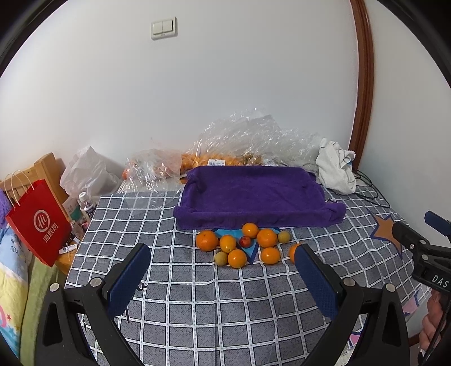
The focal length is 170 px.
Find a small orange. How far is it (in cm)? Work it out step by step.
Position in the image: (267, 238)
Opposite edges: (256, 239), (277, 236)
Size in the image = √((277 − 256)² + (239 − 236)²) = 21 px
Physical size ≈ 4.0 cm
Depth = focal length × physical size / size in the image = 170 × 4.0 / 21 = 32.4 cm
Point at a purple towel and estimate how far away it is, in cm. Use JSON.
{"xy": [220, 197], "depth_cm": 44.4}
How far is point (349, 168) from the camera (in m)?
0.48
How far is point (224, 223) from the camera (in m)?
0.35
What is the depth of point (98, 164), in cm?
49.5
